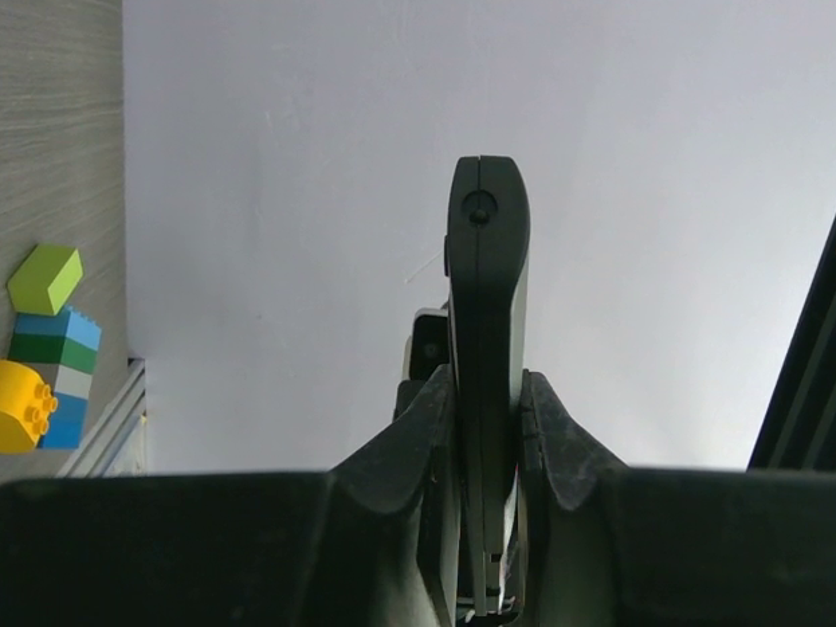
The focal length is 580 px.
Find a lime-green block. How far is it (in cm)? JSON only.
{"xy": [43, 281], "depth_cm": 39.7}
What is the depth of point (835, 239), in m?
2.230
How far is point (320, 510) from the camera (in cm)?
3.6
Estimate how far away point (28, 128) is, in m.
0.396
